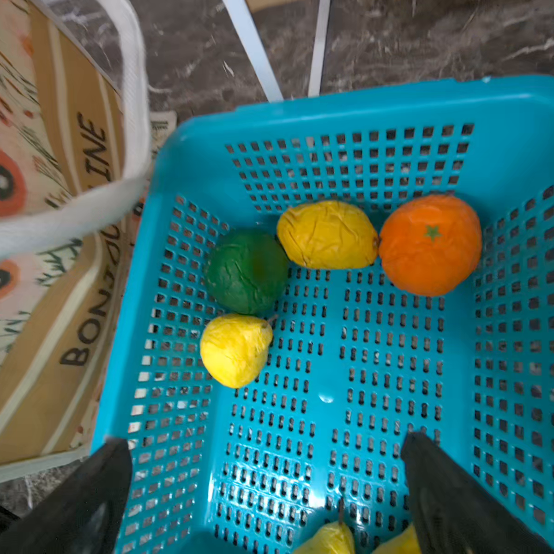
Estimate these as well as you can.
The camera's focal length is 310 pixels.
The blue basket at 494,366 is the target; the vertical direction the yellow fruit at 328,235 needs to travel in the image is down.
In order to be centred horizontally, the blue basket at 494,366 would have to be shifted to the left.
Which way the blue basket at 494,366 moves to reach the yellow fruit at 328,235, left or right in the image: left.
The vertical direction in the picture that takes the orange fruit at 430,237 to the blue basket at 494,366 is down.
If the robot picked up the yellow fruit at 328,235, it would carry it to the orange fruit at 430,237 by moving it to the right in the frame.
